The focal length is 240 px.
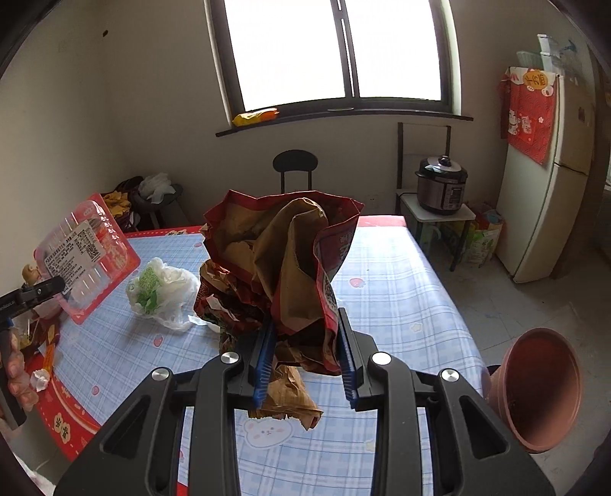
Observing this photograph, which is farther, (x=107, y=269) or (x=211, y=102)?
(x=211, y=102)

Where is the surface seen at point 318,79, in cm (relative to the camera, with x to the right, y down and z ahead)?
(8.5, -103.7, 111.2)

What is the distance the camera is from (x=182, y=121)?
1113 millimetres

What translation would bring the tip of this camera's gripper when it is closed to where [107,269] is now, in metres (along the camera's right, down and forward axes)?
(-0.247, -0.017, 0.087)

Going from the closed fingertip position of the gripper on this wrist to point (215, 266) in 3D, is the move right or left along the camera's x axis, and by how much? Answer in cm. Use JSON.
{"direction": "left", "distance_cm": 5.5}

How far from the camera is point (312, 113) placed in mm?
1187

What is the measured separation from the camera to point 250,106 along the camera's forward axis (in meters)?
1.206

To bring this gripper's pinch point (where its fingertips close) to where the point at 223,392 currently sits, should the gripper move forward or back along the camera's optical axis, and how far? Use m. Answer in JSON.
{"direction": "back", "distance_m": 0.069}

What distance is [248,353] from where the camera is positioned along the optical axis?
0.274ft

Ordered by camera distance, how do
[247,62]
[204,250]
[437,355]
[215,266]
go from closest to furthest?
[215,266], [437,355], [204,250], [247,62]

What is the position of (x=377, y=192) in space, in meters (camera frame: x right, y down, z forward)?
(0.469, -0.394, 1.436)

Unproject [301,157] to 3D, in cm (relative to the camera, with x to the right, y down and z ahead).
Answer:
(-1.7, -48.4, 111.1)

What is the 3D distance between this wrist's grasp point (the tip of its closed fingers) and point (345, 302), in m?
0.290

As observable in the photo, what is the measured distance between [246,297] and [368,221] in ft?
1.718

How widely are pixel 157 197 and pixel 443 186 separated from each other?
5.011ft

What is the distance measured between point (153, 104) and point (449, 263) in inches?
86.70

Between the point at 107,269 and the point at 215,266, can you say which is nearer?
the point at 215,266

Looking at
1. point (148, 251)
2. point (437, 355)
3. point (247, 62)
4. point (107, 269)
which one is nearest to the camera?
point (107, 269)

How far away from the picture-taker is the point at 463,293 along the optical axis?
3.881ft

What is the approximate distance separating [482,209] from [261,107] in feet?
5.414

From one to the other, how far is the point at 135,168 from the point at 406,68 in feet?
6.340

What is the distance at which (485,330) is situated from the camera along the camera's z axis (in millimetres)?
954

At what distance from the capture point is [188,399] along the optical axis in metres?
0.062

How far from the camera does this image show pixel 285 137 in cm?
121.6

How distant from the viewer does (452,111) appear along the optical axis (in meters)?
1.121

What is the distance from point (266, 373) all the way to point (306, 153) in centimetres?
115.8

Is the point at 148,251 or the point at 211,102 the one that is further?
the point at 211,102
